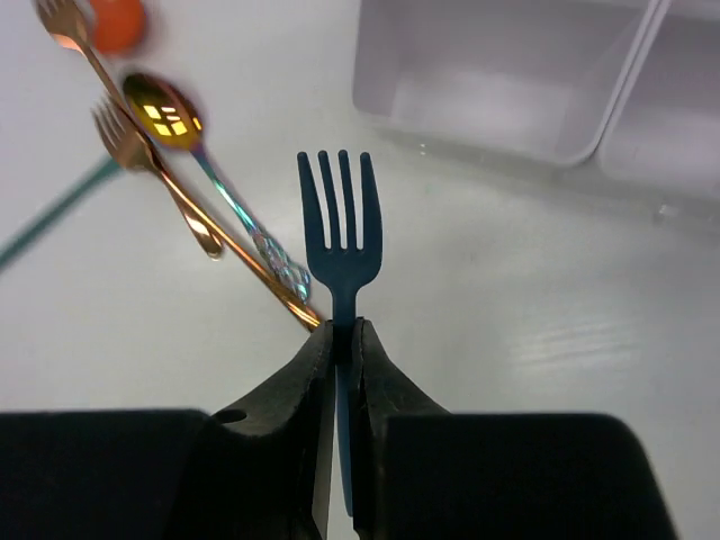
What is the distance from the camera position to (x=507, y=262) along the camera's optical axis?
233 mm

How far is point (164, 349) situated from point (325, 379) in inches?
8.86

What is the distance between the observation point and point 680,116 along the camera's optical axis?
20.3 cm

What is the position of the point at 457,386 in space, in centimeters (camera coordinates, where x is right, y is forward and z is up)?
(5.3, 24.9, -6.3)

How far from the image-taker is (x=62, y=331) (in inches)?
11.84

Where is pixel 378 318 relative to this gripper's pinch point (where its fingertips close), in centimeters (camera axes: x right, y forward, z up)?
(1.4, 10.3, -0.7)

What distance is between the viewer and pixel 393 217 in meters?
0.243

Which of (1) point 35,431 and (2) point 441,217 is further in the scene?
(2) point 441,217

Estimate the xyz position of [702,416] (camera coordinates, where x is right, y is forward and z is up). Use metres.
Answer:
(0.173, 0.224, -0.073)

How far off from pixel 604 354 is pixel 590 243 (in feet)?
0.193

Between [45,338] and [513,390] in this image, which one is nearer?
[513,390]

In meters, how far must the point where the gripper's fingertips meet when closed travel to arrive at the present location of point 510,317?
0.122

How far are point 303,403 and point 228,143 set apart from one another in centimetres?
21.2

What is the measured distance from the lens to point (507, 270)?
0.767ft

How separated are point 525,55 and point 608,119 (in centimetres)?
4.9

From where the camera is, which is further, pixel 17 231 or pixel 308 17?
pixel 17 231

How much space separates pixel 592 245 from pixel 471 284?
6.3 centimetres

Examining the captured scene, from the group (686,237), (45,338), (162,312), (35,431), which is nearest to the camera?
(35,431)

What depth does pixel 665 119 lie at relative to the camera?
20.4 centimetres

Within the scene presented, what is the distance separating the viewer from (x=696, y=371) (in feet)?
0.726

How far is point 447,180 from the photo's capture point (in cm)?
23.4

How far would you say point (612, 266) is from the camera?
0.223 meters

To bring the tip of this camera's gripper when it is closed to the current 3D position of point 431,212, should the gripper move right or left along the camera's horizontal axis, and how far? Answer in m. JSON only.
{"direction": "right", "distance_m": 0.042}

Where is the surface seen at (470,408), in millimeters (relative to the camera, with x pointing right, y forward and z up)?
(61, 249, -76)

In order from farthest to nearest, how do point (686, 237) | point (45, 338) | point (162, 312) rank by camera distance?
point (45, 338), point (162, 312), point (686, 237)

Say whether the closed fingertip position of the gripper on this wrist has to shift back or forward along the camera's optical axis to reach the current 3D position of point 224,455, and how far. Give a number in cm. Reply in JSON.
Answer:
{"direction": "back", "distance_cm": 11.6}

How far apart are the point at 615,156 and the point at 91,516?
0.238m
